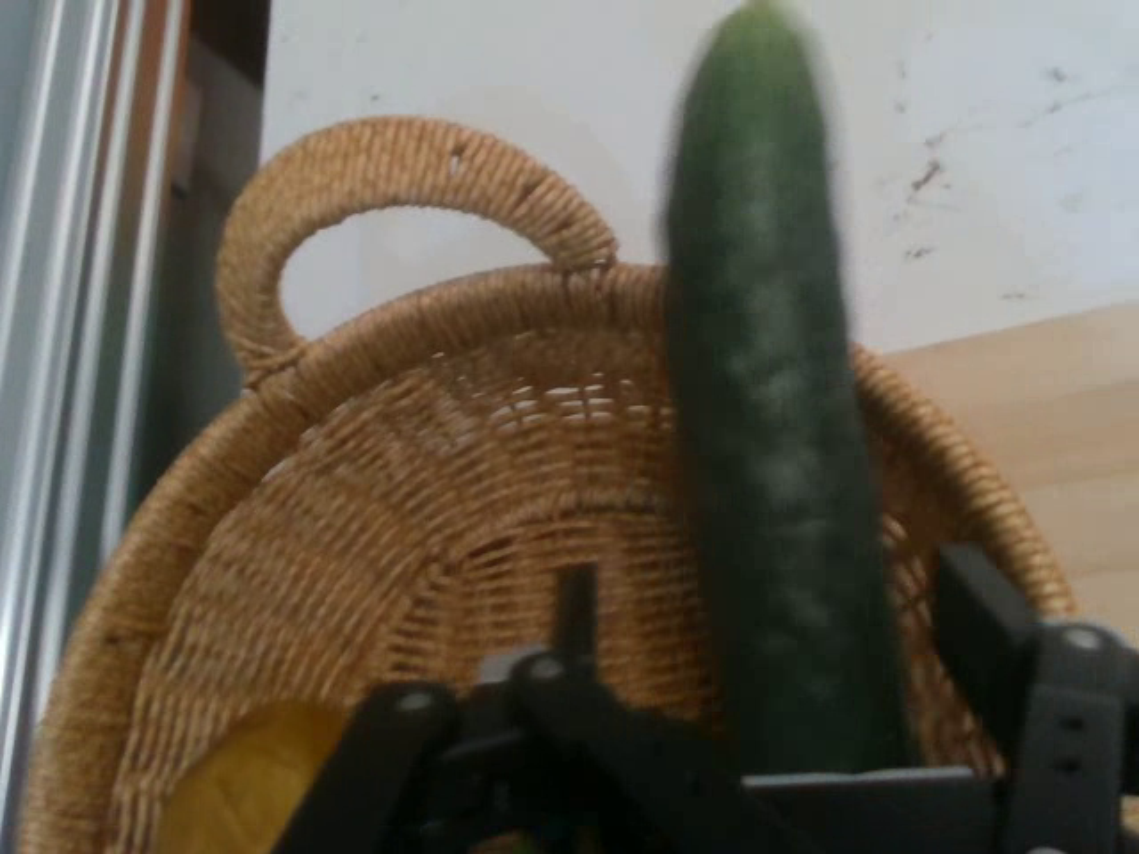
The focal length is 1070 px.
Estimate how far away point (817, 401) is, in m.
0.231
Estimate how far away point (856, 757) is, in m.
0.213
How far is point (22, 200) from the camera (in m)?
0.464
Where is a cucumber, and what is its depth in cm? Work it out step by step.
Location: (769, 426)
Opposite edges: (677, 406), (853, 380)
Apparent span = √((853 - 677)² + (406 - 380)²) = 178 px
Physical span ≈ 4.0 cm
Depth = focal length · physical span / apparent span = 1070 · 4.0 / 178 = 24.0 cm
